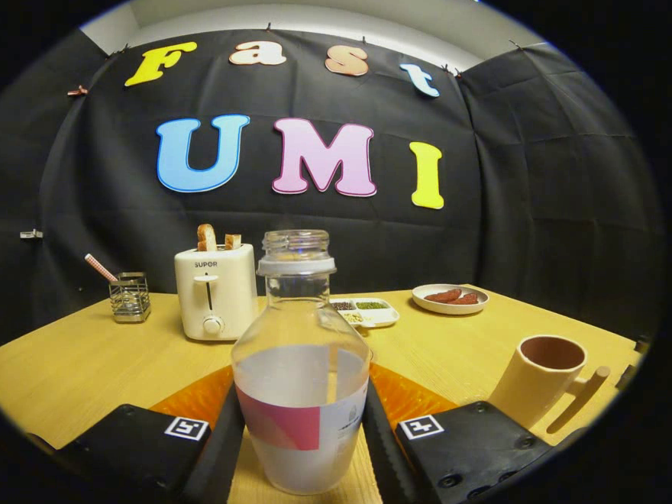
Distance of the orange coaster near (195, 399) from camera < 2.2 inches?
No.
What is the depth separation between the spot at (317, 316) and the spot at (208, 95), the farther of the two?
18.8 inches.
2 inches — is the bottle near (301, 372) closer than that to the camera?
No.
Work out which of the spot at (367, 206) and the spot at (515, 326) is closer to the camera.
The spot at (515, 326).
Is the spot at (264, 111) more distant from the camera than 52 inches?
No.
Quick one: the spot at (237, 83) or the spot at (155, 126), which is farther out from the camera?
The spot at (237, 83).
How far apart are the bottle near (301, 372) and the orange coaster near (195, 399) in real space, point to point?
2.2 inches.
